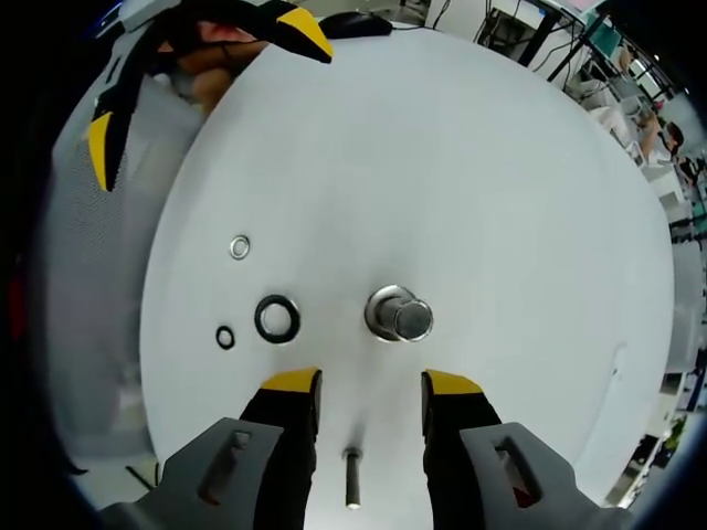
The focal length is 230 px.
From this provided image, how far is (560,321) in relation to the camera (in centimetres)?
15.9

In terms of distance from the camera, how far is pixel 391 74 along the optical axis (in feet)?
0.616

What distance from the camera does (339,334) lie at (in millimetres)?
154

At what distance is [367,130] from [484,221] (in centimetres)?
12.3

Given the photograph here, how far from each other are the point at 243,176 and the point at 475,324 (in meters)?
0.219

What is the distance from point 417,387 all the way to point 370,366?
3.8 cm

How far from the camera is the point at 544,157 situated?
0.181m

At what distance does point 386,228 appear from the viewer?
164 millimetres

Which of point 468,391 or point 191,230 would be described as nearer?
point 468,391

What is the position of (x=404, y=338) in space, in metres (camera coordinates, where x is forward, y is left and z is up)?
(0.092, -0.017, -0.028)

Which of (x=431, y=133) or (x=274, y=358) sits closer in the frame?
(x=274, y=358)

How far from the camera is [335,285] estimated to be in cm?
15.8

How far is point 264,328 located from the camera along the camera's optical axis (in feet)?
0.502

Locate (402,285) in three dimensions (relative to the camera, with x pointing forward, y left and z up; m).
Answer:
(0.159, -0.028, -0.010)

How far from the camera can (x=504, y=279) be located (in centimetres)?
16.2

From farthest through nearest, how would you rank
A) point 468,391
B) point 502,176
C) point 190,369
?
1. point 502,176
2. point 190,369
3. point 468,391

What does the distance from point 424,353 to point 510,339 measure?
76 millimetres
